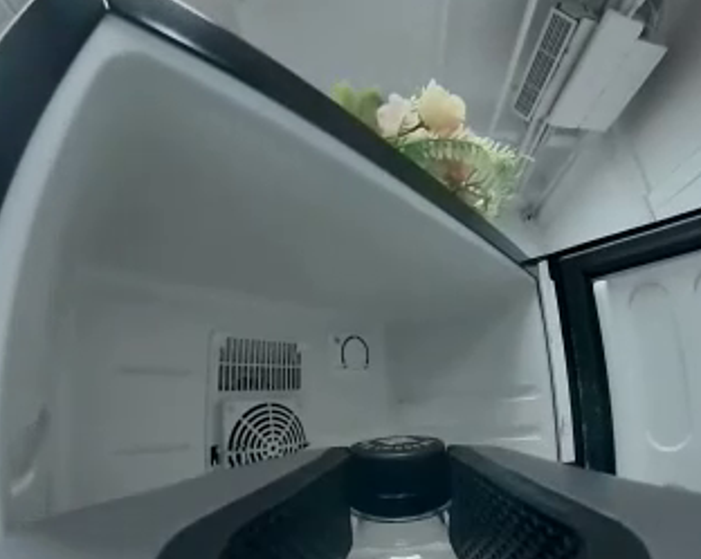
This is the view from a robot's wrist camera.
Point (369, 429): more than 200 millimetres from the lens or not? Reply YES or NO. YES
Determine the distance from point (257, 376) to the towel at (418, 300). This photo doesn't show any towel.
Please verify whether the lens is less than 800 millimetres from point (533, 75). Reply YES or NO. NO
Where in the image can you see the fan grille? (263, 432)
